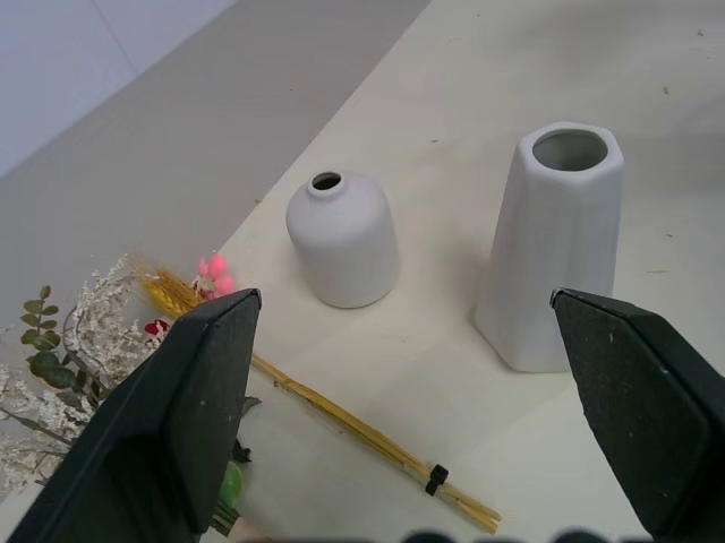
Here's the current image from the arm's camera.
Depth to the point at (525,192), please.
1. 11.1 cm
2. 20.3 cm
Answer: 2
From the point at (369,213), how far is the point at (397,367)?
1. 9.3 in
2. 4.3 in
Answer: 2
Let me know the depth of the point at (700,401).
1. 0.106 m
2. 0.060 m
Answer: 2
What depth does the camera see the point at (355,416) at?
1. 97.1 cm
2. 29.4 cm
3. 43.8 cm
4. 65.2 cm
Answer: 2
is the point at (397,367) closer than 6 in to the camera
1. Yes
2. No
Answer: 2
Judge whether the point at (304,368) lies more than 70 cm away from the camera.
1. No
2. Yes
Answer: 1
